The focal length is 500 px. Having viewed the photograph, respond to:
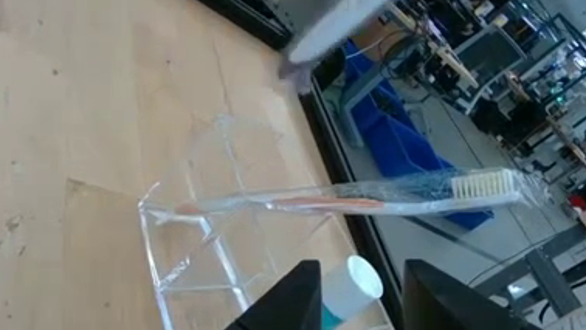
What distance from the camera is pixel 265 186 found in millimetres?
401

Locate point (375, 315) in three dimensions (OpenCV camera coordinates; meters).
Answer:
(0.066, 0.119, 0.387)

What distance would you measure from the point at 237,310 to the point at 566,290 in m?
2.53

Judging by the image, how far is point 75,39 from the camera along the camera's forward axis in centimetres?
35.2

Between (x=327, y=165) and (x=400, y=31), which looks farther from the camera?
(x=400, y=31)

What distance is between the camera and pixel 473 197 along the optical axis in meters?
0.24

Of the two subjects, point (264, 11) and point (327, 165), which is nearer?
point (327, 165)

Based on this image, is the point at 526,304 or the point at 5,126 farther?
the point at 526,304

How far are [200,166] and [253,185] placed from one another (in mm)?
50

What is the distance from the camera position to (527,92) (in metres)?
4.51

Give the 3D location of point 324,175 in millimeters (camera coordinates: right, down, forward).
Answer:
(31, 11, 490)

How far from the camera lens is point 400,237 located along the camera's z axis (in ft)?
9.17

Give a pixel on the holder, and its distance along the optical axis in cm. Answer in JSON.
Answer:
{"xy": [202, 247], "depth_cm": 30.6}

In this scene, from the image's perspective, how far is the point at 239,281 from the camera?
0.31m

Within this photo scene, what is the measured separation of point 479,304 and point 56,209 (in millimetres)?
224

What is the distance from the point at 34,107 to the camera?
0.28 metres

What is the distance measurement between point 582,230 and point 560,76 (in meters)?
2.61

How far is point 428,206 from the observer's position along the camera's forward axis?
0.832 feet

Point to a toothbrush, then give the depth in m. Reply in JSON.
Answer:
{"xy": [355, 197], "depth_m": 0.263}
